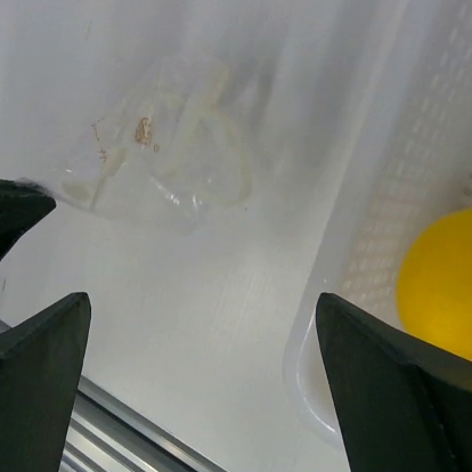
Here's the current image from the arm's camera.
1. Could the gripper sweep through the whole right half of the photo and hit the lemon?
yes
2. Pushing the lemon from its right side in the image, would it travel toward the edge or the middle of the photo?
the middle
